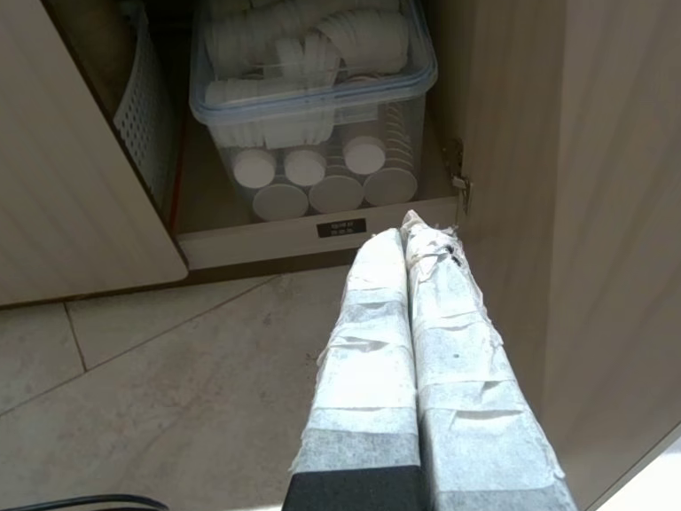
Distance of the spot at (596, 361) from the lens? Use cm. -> Around 46.1 centimeters
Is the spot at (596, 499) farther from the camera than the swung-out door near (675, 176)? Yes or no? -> Yes
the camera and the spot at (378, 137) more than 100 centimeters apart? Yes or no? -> No
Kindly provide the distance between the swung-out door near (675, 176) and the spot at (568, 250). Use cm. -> Around 16.6 centimeters
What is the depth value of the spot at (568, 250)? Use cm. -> Around 47.4 centimeters
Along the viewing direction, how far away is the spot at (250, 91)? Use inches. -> Around 27.9 inches
